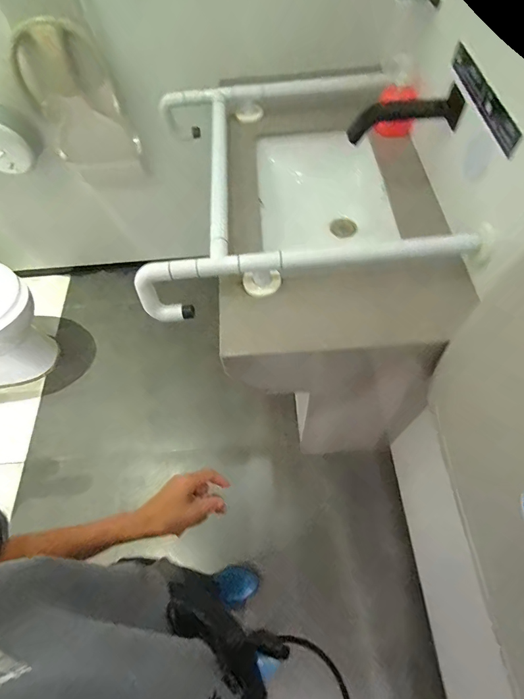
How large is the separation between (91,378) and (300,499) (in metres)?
0.99

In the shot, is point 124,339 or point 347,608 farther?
point 124,339

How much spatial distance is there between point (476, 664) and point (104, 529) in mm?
1117

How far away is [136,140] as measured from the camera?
1.29m

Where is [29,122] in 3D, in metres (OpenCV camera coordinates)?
(-0.773, -0.758, 1.221)

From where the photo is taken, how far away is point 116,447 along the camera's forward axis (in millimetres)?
1458

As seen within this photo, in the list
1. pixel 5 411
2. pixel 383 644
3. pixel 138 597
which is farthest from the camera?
pixel 5 411

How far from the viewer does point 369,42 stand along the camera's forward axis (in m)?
1.14

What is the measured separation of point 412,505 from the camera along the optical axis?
3.969 feet

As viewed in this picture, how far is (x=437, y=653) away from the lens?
1043mm

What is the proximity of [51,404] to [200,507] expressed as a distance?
1292 millimetres

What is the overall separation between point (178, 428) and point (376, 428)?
76.8cm

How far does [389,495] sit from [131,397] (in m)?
1.05

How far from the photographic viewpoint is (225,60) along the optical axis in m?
1.15

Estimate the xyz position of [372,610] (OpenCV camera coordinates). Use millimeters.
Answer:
(353, 832, 1168)

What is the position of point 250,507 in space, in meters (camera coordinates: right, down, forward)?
(-0.045, 0.618, 1.431)

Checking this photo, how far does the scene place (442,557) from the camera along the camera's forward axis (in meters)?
1.12

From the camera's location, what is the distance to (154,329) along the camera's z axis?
1526mm

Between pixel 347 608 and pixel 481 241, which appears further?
pixel 347 608

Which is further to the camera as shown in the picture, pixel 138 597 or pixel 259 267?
pixel 259 267

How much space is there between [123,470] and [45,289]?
1086mm

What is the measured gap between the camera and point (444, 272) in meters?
0.85

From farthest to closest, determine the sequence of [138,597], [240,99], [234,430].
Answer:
[234,430], [240,99], [138,597]
